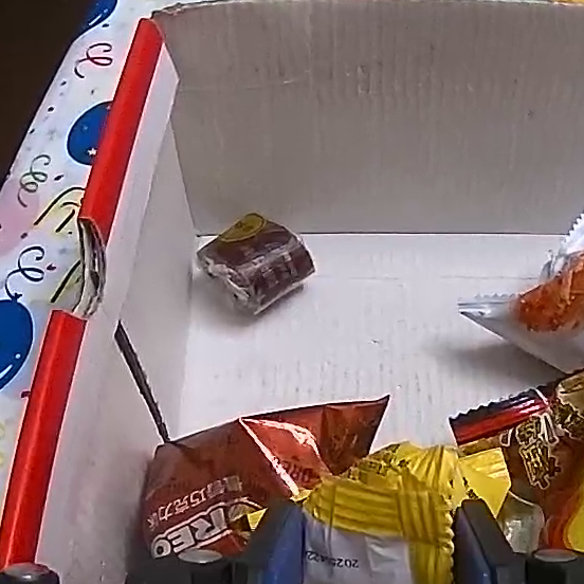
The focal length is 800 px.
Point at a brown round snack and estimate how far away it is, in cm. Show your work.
Position in the image: (254, 265)
Opposite edges: (226, 229), (289, 294)
Apparent span = √((289 − 226)² + (294 − 229)²) = 91 px
Real span ≈ 3.4 cm
Distance = focal length × real span ÷ apparent span = 800 × 3.4 ÷ 91 = 29.9 cm
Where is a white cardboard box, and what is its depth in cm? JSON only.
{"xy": [492, 121], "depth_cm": 27.8}
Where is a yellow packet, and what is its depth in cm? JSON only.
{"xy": [386, 533], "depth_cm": 14.4}
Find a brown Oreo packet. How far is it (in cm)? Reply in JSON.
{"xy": [217, 482], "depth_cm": 19.6}
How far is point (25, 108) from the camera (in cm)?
151.2
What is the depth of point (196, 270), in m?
0.31
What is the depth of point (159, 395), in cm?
24.7
